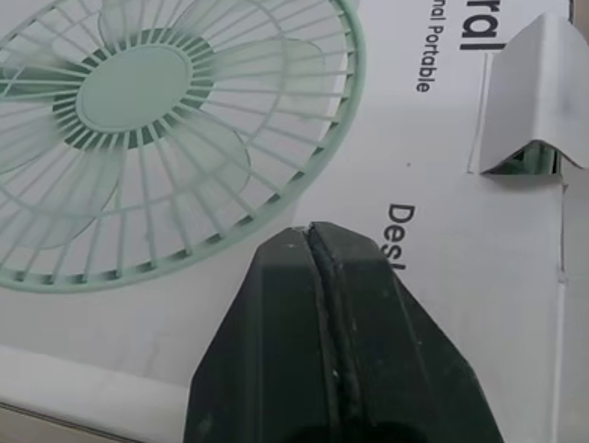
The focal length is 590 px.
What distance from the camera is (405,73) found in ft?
0.442

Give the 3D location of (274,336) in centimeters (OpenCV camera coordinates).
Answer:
(-0.2, 1.3, 6.8)

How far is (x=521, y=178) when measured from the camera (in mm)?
112

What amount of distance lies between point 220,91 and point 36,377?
76 millimetres

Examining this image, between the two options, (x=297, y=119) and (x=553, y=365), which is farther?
(x=297, y=119)

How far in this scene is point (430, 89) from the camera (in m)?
0.130

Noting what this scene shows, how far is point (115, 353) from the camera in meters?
0.109

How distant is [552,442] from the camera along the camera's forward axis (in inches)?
3.41

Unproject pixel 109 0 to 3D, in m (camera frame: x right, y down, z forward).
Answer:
(-0.056, -0.067, 0.178)

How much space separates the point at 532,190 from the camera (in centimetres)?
11.0

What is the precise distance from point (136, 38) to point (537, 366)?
0.131 metres

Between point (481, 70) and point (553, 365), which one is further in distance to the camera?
point (481, 70)

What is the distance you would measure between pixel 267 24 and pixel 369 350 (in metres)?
0.112

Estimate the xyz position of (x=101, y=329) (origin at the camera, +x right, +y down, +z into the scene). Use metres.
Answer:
(-0.037, 0.020, 0.113)

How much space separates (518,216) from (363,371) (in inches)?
2.28

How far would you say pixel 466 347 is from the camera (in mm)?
96

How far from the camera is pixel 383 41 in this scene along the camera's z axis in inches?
5.60

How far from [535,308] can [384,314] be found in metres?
0.037

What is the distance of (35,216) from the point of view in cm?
13.3

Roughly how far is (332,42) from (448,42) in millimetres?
28

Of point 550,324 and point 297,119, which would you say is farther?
point 297,119
